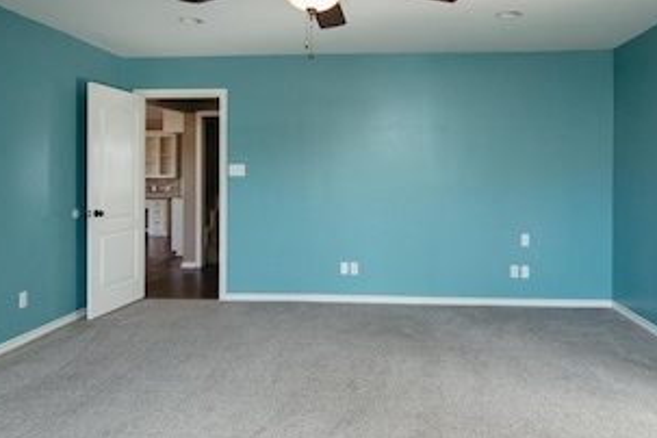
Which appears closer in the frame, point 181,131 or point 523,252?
point 523,252

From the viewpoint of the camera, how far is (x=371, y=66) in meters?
5.26

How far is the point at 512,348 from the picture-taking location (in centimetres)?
418

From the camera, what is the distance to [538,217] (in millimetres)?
5367

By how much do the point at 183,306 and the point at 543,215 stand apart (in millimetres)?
3572

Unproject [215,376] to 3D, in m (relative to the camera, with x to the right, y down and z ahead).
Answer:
(-0.73, 0.98, 3.43)

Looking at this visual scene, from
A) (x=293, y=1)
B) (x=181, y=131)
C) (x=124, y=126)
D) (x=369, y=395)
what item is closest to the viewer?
(x=293, y=1)

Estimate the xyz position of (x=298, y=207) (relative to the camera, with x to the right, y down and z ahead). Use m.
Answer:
(-0.33, -0.14, 5.39)

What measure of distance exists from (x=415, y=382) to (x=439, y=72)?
10.2 ft

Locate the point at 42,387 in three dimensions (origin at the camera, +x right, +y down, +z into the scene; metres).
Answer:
(-1.73, 1.00, 3.16)

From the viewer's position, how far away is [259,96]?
17.4 ft

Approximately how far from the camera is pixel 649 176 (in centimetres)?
462

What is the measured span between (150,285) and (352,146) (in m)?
2.84

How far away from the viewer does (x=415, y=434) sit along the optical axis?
276cm

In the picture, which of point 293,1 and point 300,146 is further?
point 300,146

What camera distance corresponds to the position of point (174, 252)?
26.6 feet

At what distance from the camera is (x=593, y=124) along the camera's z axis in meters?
5.31

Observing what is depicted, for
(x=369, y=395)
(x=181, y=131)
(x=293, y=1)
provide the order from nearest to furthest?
(x=293, y=1)
(x=369, y=395)
(x=181, y=131)

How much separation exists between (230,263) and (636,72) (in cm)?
408

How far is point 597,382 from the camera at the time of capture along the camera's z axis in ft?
11.6

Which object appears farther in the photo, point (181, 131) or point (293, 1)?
point (181, 131)

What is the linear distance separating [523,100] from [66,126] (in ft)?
13.9

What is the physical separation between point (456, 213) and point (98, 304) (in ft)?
11.3
